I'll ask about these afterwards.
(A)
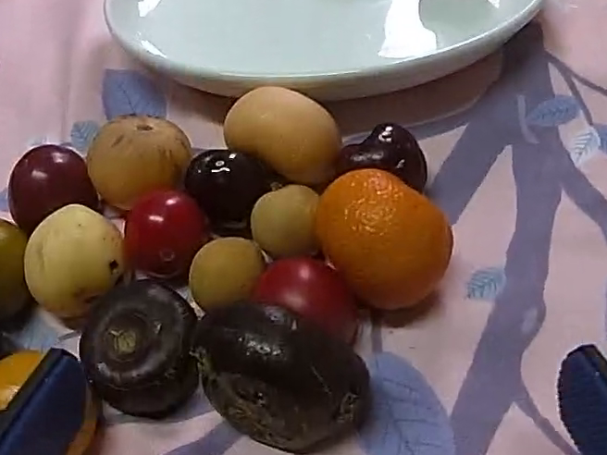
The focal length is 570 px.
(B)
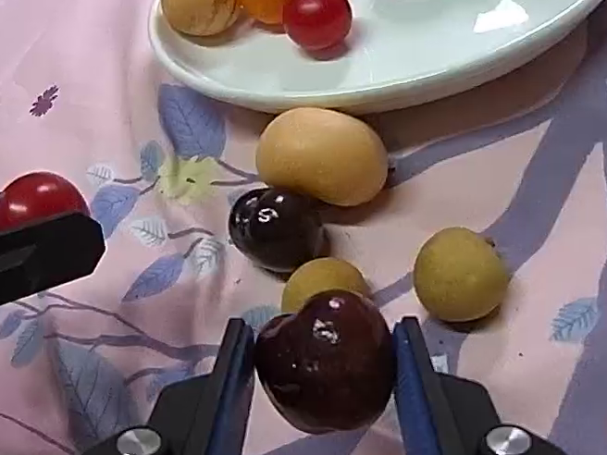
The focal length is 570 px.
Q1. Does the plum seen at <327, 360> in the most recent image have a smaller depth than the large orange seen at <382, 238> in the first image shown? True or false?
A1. True.

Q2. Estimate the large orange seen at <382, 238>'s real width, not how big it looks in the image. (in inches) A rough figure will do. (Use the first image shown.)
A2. 2 in.

